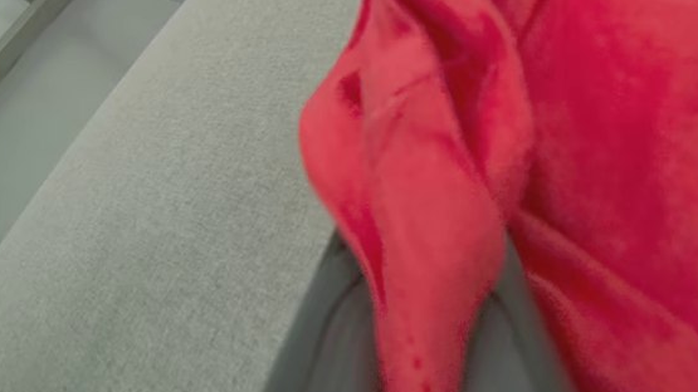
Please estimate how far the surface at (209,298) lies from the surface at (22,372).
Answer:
11.5 cm.
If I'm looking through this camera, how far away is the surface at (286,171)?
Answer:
24.7 cm.
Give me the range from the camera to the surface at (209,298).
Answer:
23.4 cm.
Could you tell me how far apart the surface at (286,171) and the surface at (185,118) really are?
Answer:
10.8 cm.
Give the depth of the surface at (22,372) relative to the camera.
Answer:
29.2 cm.
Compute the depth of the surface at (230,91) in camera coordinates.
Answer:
31.7 cm.
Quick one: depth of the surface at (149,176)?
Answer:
31.7 cm.
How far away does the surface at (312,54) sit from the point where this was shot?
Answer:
28.8 cm.
